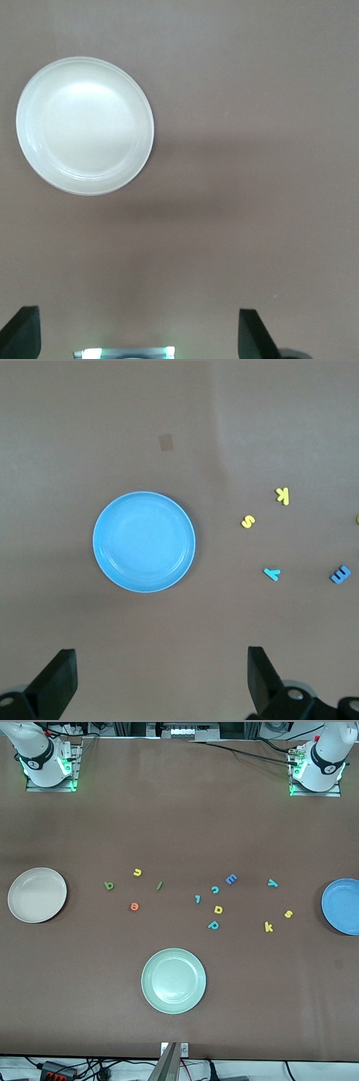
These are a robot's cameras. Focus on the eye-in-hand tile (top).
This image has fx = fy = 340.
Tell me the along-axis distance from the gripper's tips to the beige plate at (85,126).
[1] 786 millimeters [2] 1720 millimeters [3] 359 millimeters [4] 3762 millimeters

[3] 359 millimeters

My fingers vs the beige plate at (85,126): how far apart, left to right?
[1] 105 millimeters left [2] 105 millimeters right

[1] 105 millimeters left

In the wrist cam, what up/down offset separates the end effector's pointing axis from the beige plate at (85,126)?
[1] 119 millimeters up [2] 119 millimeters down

[1] 119 millimeters up

